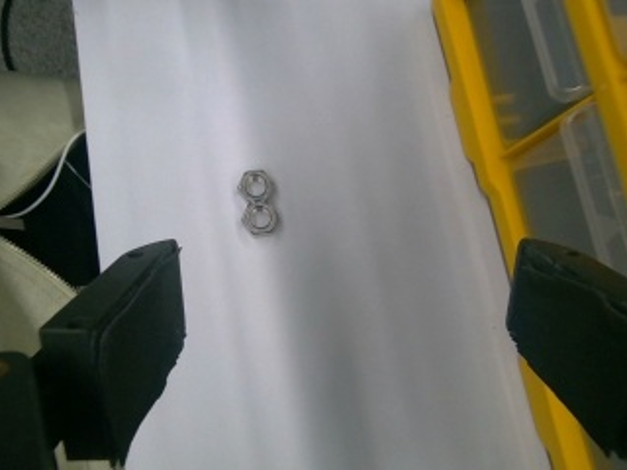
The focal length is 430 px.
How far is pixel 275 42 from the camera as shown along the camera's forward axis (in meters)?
0.30

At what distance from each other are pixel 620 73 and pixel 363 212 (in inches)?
6.02

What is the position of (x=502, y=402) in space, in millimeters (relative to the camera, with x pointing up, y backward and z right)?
(-108, -275, 122)

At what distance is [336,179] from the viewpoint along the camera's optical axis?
0.29m

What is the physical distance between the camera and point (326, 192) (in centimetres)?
28.7

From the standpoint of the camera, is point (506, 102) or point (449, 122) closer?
point (506, 102)

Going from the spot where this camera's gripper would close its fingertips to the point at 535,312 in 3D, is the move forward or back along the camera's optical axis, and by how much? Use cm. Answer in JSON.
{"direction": "back", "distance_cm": 2.5}

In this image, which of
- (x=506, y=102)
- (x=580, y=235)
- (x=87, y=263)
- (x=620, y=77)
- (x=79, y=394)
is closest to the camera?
(x=79, y=394)

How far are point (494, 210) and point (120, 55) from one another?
273 mm

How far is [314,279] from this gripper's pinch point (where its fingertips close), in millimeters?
166

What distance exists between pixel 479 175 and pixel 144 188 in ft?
0.73

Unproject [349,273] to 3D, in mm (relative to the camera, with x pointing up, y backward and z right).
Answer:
(-25, -279, 24)

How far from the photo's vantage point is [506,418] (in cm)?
27.3

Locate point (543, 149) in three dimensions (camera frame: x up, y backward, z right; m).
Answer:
(0.048, -0.241, 0.130)

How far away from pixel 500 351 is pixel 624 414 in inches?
9.03

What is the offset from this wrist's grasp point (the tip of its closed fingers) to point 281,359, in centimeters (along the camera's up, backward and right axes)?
(-7.1, -15.3, -2.7)

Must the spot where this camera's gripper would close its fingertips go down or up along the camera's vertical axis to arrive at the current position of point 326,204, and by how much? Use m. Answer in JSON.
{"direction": "up", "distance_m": 0.027}

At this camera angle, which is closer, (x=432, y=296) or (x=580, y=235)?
(x=580, y=235)

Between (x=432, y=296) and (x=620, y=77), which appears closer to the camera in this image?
(x=620, y=77)

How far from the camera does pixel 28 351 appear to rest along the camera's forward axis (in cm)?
26.5

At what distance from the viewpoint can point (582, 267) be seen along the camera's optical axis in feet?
0.26

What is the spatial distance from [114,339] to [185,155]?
23.2cm

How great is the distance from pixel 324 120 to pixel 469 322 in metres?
0.17

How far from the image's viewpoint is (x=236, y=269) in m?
0.27

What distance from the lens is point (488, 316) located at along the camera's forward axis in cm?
28.4

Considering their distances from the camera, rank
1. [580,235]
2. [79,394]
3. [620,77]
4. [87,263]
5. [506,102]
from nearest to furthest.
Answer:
1. [79,394]
2. [620,77]
3. [580,235]
4. [506,102]
5. [87,263]

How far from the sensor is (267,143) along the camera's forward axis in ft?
0.95
